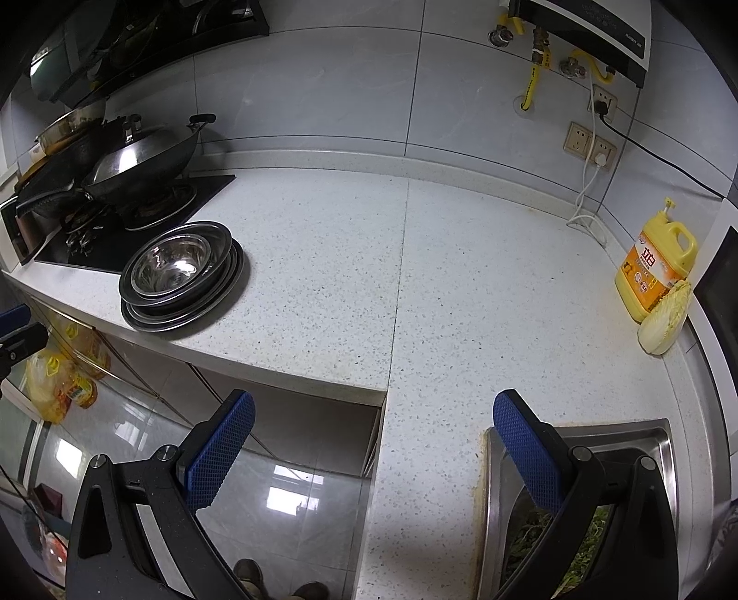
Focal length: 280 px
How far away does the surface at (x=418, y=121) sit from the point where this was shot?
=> Relative to the camera, the surface at (x=418, y=121) sits at a depth of 54.5 cm.
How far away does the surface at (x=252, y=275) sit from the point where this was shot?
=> Relative to the camera, the surface at (x=252, y=275) sits at a depth of 37.2 cm.
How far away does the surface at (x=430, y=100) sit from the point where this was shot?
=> Relative to the camera, the surface at (x=430, y=100) sits at a depth of 50.1 cm.
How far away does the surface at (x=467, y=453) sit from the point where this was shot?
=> Relative to the camera, the surface at (x=467, y=453) sits at a depth of 23.4 cm.
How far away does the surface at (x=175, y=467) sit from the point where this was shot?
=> Relative to the camera, the surface at (x=175, y=467) sits at a depth of 6.0 cm.
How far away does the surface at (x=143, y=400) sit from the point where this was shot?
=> Relative to the camera, the surface at (x=143, y=400) sits at a depth of 72.0 cm.
